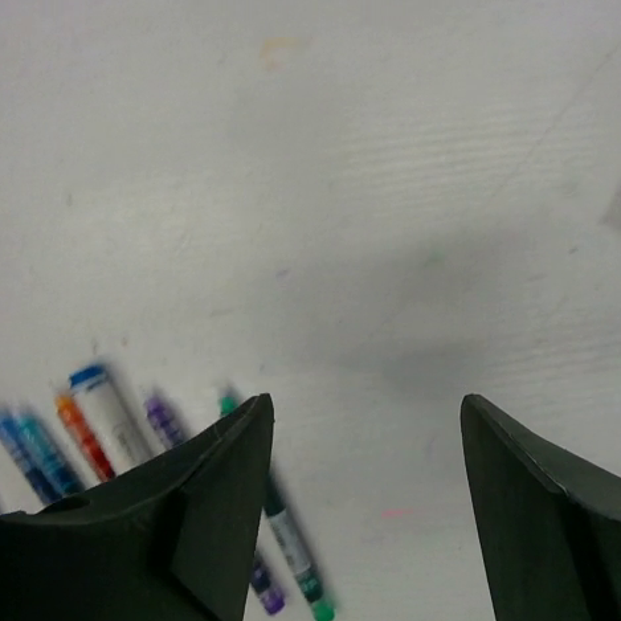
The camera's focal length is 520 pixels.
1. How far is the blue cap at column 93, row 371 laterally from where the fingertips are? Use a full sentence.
Centering the tool tip on the blue cap at column 93, row 371 calls for a sideways translation of 11.9 cm left.
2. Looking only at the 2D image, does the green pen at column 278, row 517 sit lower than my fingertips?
Yes.
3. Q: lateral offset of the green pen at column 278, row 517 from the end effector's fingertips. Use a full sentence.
Relative to the jaws, the side-to-side position of the green pen at column 278, row 517 is 4.0 cm left.
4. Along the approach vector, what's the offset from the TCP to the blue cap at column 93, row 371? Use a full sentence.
Depth-wise, along the approach, the blue cap at column 93, row 371 lies in front of the fingers by 4.5 cm.
